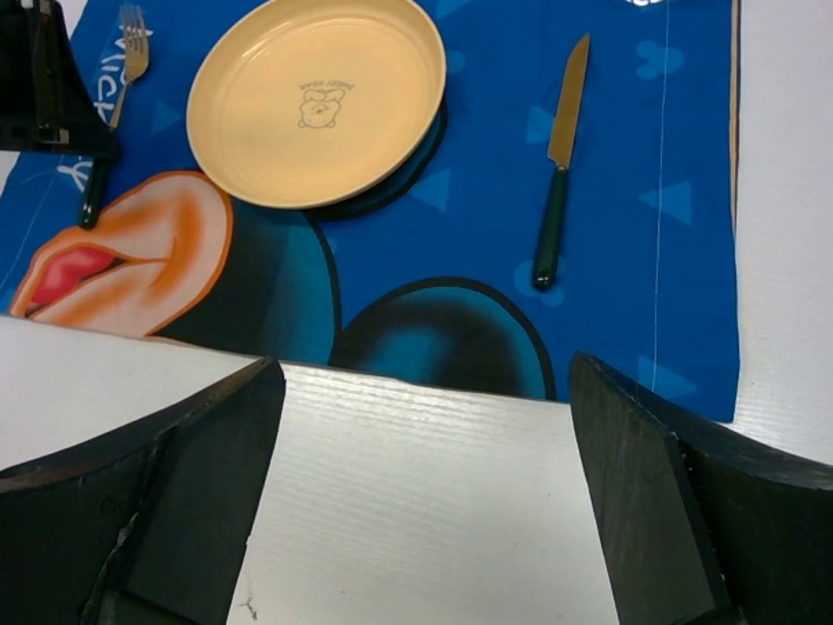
In the left-right direction, the plate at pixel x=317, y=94 is displaced from the claw by 91 mm left.
Depth-wise, along the approach, the plate lies in front of the fingers by 309 mm.
